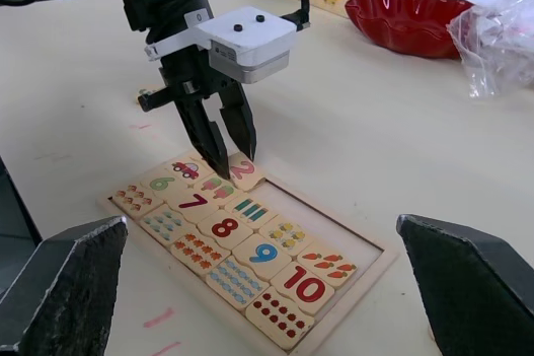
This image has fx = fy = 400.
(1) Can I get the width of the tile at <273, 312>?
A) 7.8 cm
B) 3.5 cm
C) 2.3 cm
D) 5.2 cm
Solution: B) 3.5 cm
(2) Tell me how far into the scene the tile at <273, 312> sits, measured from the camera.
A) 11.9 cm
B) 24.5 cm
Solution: B) 24.5 cm
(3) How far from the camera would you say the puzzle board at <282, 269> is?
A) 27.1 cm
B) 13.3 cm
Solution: A) 27.1 cm
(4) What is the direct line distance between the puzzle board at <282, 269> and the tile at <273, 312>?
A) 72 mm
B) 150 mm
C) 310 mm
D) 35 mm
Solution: D) 35 mm
